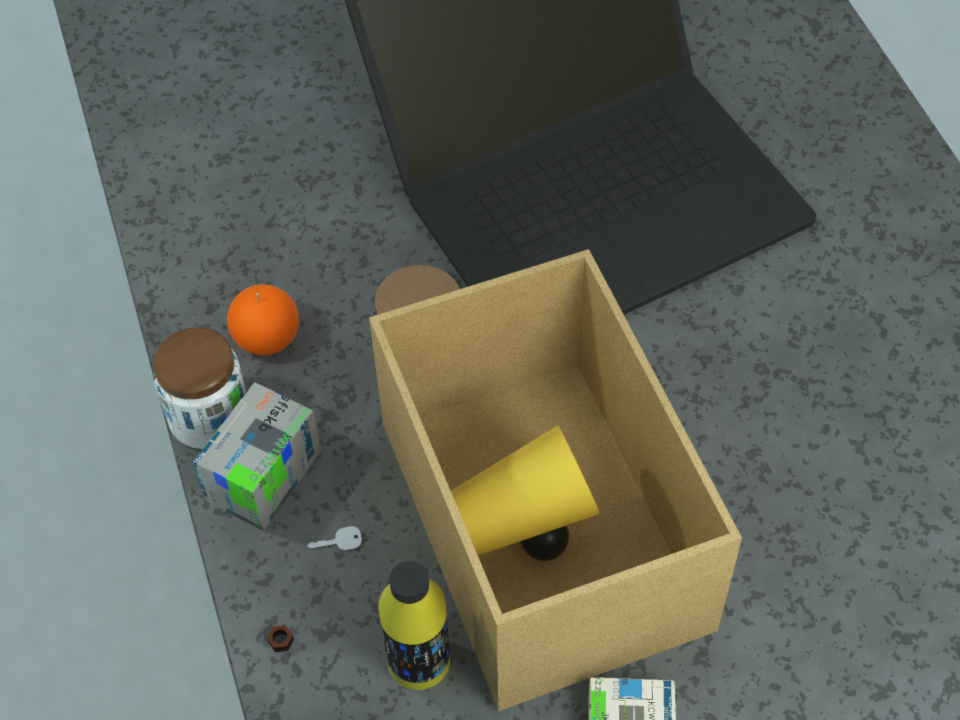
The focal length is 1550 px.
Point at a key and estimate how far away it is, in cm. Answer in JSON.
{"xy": [342, 540], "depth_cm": 137.4}
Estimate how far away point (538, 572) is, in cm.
135.3
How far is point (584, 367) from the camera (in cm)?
145.3
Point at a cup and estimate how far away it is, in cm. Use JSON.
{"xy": [525, 495], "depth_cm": 127.6}
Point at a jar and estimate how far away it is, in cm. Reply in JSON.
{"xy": [197, 383], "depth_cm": 135.7}
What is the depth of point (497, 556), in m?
1.363
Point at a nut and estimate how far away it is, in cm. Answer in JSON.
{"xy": [277, 632], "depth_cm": 132.3}
